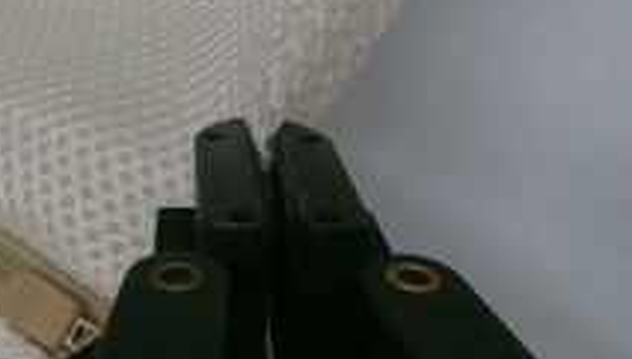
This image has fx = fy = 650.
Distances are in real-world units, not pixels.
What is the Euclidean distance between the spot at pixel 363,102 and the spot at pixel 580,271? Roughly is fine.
6cm

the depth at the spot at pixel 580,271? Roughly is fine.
16cm

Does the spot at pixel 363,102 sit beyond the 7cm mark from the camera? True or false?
true

